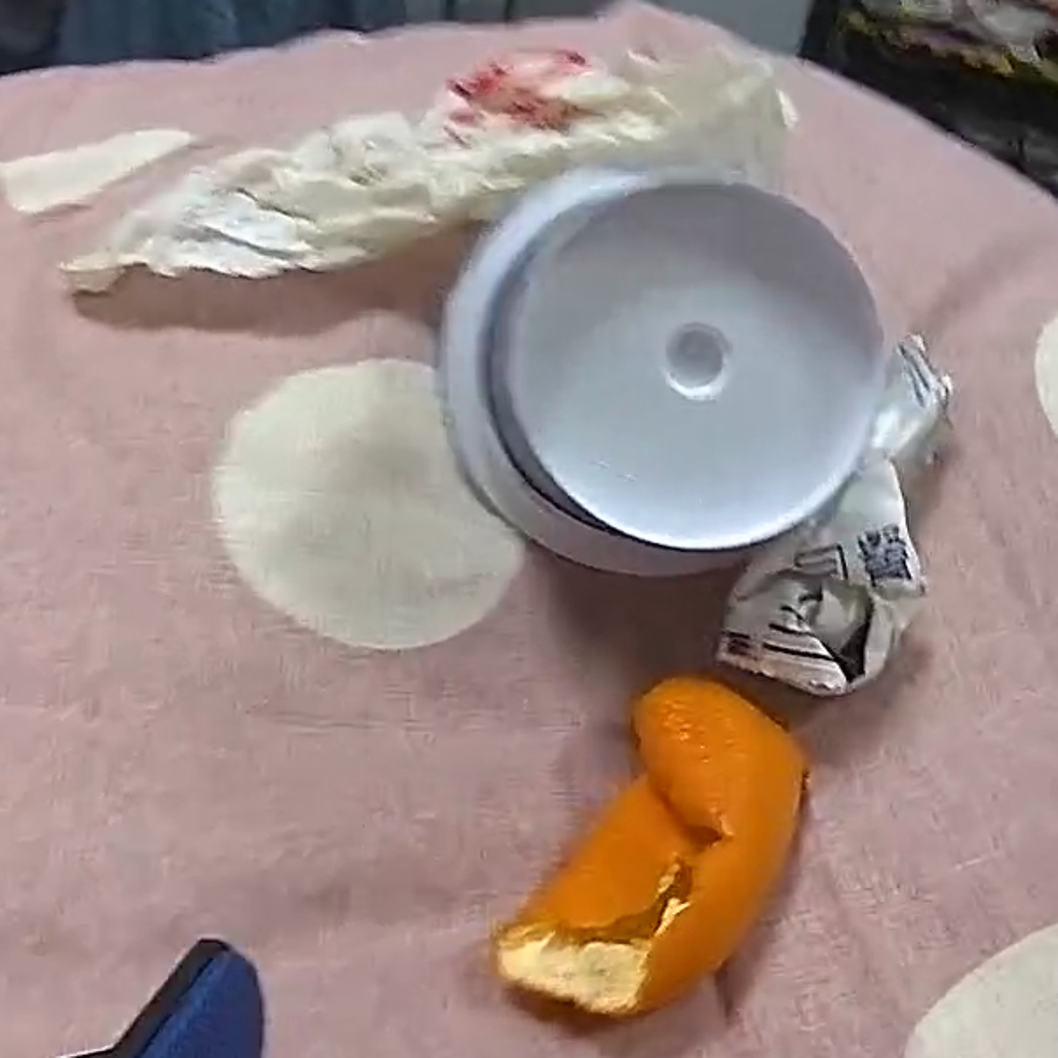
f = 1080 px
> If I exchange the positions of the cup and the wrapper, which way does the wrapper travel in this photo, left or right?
left
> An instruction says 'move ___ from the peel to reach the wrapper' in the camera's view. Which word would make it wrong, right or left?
left
